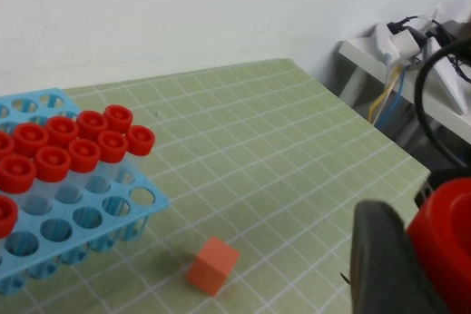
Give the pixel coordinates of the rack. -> column 14, row 101
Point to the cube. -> column 212, row 265
